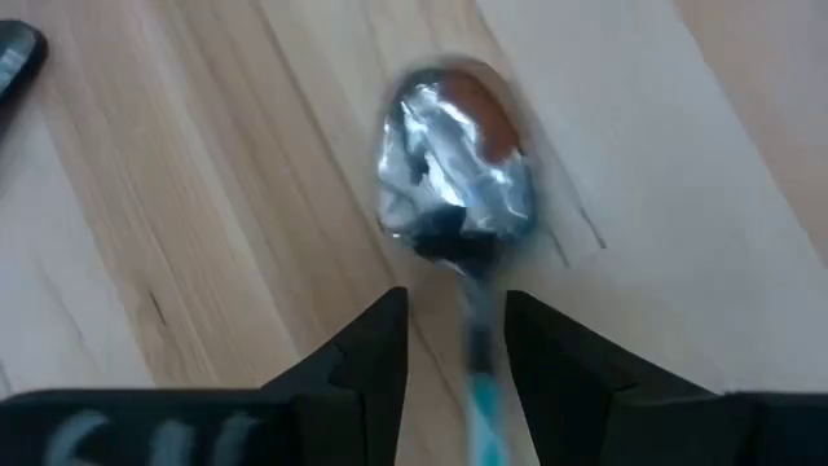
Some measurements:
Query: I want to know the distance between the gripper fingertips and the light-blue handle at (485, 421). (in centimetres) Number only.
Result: 2.9
